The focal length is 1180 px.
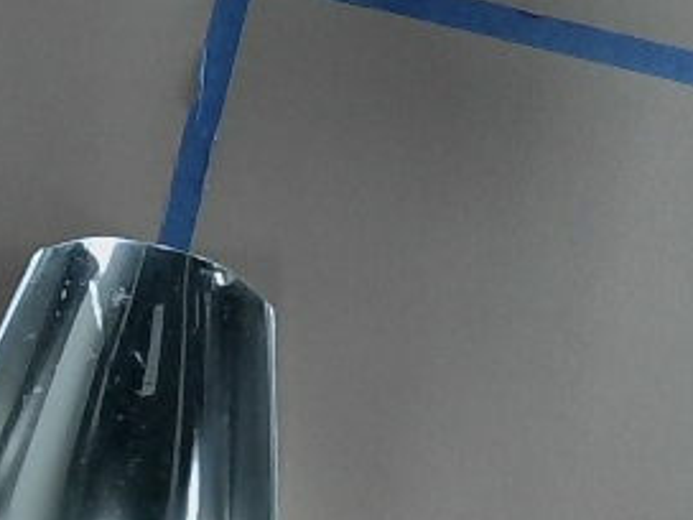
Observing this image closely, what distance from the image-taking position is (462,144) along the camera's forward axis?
0.368 metres

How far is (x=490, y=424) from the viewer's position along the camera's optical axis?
361 millimetres

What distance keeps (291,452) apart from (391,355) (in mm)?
42

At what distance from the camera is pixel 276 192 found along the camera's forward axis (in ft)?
1.174

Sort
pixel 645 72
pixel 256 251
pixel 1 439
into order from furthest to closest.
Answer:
pixel 645 72 > pixel 256 251 > pixel 1 439

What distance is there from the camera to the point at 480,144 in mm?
369

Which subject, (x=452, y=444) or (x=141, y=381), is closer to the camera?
(x=141, y=381)

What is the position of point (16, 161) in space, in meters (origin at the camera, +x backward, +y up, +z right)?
(-0.346, 0.030, -0.098)

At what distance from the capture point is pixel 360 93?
0.365 metres

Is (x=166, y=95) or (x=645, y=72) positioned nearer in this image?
(x=166, y=95)

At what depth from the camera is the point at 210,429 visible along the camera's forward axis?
12.83 inches

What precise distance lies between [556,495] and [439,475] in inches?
1.42

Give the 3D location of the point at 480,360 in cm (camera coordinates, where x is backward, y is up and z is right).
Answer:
(-36.2, -3.1, 4.0)

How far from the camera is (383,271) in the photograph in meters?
0.360

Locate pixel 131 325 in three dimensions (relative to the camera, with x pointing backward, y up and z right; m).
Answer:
(-0.329, -0.018, -0.061)

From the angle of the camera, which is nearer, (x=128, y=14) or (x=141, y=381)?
(x=141, y=381)

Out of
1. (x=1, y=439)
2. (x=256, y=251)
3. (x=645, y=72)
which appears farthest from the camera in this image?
(x=645, y=72)

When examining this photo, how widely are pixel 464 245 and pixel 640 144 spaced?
0.203ft

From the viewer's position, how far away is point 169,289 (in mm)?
337

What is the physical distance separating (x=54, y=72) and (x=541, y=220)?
6.01 inches

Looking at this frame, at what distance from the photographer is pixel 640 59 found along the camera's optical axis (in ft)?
1.244

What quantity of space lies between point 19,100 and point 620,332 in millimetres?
194

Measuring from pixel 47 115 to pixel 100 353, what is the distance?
0.251 ft
